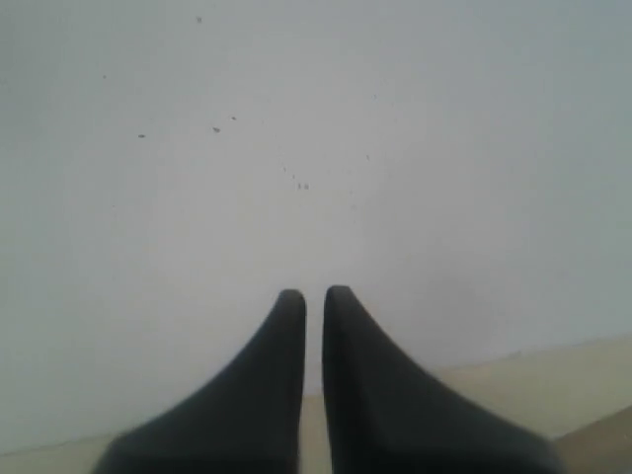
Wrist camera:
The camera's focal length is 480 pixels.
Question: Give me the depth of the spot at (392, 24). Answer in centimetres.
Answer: 63.7 centimetres

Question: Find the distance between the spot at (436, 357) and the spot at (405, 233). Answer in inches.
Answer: 7.9 inches

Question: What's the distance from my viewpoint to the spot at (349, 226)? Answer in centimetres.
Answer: 68.1 centimetres

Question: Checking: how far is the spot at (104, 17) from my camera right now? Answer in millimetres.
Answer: 594 millimetres

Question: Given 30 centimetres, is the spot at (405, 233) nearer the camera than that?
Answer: no

